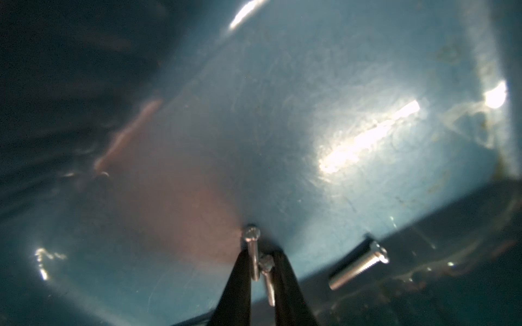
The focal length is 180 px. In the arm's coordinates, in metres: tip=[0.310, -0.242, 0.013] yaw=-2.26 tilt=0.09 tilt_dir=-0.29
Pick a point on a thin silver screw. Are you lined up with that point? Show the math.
Thin silver screw: pixel (251, 232)
Spot straight below the gripper: (261, 263)
Error right in the picture ≈ -0.005 m
Error up in the picture ≈ 0.019 m
Picture right, in the arm's axes = (cos(yaw), sin(yaw)) = (cos(-2.26), sin(-2.26)) = (-0.636, -0.772)
Picture up, in the arm's axes = (-sin(yaw), cos(yaw)) = (0.772, -0.636)
Move = error right × picture right + error up × picture up = -0.005 × (-0.636, -0.772) + 0.019 × (0.772, -0.636) = (0.018, -0.008) m
Target = tip + move = (0.310, -0.242) + (0.018, -0.008) = (0.328, -0.250) m
Length of the move = √(0.018² + (-0.008)²) = 0.01970 m
Lined up (within 0.02 m)? 0.01970 < 0.02, so yes
